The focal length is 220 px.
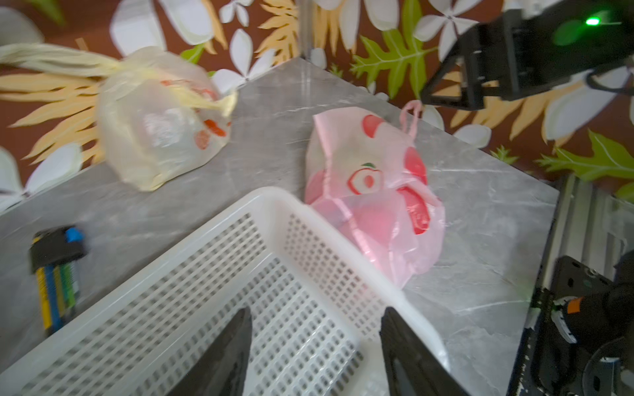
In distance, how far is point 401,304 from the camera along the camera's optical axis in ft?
0.700

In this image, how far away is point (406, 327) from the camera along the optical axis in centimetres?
7.9

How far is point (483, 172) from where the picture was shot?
17.80 inches

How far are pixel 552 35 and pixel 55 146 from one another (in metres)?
0.692

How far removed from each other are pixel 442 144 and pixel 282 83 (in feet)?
1.391

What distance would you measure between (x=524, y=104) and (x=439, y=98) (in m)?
0.345

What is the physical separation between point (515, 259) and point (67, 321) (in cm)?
64.8

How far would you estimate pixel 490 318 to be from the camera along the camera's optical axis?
308 millimetres

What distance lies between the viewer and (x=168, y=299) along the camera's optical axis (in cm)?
25.0

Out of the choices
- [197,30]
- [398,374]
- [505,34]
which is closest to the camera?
[398,374]

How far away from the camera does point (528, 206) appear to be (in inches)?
16.23

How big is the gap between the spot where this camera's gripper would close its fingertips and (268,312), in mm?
237

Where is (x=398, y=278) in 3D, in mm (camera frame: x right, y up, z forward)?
(106, -99, 283)

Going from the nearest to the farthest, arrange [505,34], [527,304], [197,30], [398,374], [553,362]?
[398,374], [505,34], [553,362], [527,304], [197,30]

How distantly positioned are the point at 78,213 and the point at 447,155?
69.8 cm

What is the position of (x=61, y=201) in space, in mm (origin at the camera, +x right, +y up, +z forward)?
(-438, -10, 383)

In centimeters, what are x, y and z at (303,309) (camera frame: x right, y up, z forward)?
(-1.6, -14.6, 30.6)

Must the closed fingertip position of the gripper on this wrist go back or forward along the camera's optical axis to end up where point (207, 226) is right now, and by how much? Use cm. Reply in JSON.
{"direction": "forward", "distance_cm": 15.8}

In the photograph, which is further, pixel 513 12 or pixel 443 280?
pixel 443 280

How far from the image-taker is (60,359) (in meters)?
0.193

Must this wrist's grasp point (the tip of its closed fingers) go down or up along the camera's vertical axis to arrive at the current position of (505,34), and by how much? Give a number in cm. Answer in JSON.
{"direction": "up", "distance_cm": 17.3}

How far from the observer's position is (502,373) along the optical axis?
275 millimetres

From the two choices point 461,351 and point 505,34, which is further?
point 461,351

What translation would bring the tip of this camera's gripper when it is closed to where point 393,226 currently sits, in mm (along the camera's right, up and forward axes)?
(96, 15, 177)

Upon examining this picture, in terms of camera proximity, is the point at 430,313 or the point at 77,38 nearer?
the point at 430,313

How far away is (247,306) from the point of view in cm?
30.5

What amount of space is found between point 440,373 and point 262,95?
1.992ft
